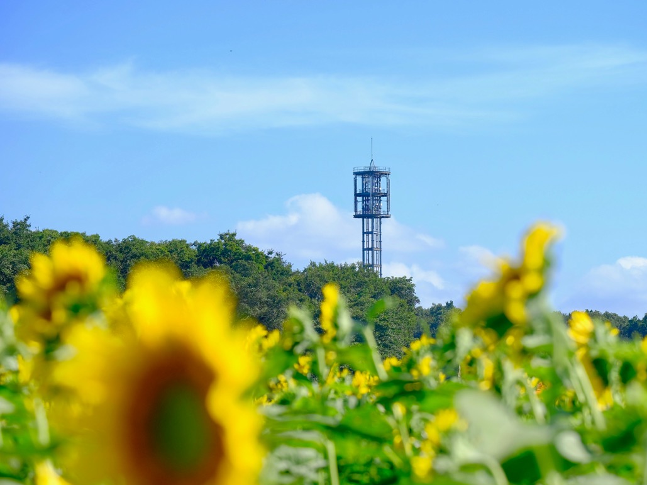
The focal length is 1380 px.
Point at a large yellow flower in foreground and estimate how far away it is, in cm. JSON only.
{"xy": [60, 287], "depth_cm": 204.6}
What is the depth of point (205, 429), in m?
1.957
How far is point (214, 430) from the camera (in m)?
1.956
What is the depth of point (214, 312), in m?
1.956
